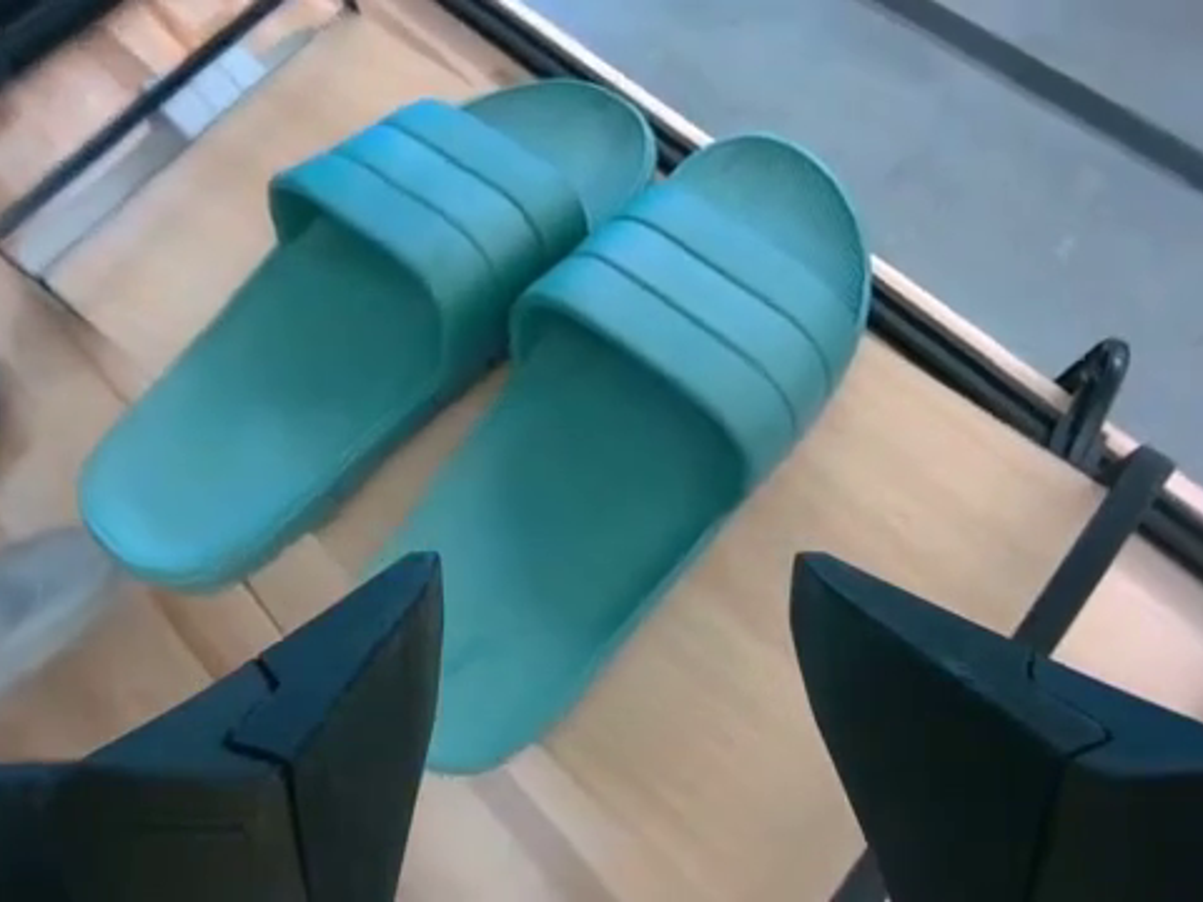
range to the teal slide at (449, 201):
27.9cm.
